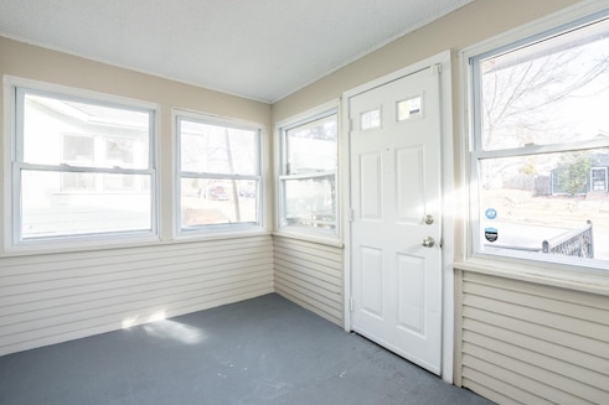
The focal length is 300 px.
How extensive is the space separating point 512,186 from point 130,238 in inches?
129

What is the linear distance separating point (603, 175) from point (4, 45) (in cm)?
420

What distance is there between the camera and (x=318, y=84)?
10.4 ft

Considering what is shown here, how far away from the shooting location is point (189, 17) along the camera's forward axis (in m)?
2.16

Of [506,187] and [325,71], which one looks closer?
[506,187]

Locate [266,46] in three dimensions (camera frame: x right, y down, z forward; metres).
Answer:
(-0.31, -1.34, 2.54)

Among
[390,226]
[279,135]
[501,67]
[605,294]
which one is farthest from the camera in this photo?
[279,135]

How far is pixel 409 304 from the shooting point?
91.4 inches

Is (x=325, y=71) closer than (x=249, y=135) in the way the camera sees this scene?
Yes

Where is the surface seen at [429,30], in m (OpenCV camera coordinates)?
(0.92, -1.27, 2.09)

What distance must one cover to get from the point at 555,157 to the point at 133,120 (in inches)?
139

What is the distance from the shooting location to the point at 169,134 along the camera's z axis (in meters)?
3.25

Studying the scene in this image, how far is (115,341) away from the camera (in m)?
2.83

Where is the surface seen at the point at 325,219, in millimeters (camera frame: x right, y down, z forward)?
(247, 179, 3293)

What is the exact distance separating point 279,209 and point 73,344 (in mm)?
2280

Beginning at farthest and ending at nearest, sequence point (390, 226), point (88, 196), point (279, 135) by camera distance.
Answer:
1. point (279, 135)
2. point (88, 196)
3. point (390, 226)

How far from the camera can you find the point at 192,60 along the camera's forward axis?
2.82 meters

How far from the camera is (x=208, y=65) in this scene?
9.57 feet

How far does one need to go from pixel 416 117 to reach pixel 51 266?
3259 millimetres

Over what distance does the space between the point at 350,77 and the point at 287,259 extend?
2.21 m

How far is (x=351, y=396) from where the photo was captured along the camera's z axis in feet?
6.47

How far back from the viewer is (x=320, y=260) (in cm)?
324

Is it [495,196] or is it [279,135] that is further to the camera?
[279,135]
